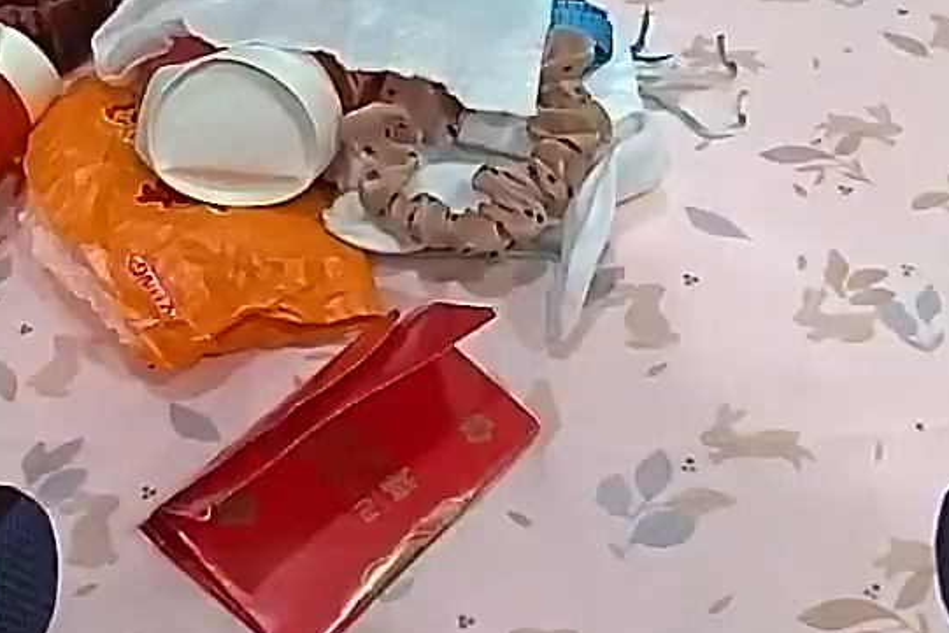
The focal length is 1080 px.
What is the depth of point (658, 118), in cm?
36.2
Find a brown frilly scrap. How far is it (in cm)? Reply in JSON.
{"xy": [518, 195], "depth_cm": 30.4}
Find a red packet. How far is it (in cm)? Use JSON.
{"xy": [372, 456], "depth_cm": 26.6}
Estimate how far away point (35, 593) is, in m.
0.099
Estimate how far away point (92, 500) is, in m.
0.271
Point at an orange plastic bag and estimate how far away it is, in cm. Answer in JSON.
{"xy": [197, 283], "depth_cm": 29.6}
